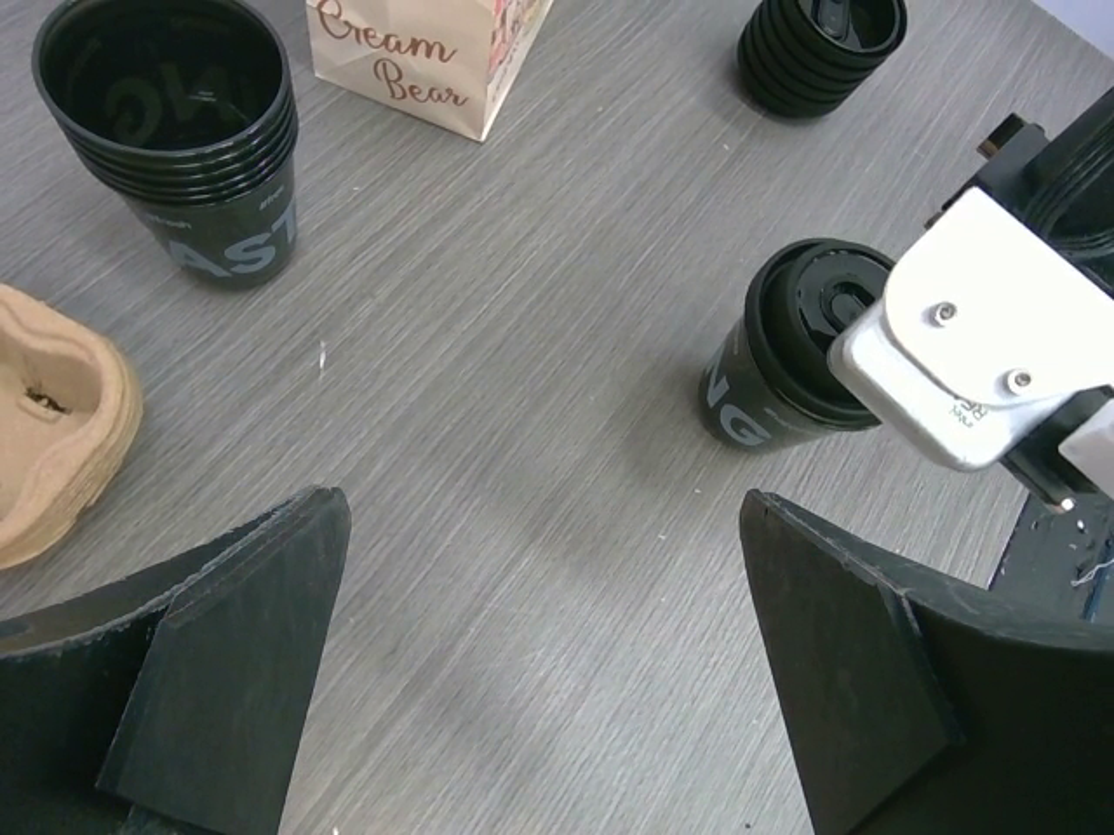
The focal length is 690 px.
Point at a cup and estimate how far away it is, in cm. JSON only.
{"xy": [771, 395], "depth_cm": 31.2}
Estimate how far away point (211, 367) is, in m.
0.348
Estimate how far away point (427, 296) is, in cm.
38.7
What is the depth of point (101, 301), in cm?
34.8
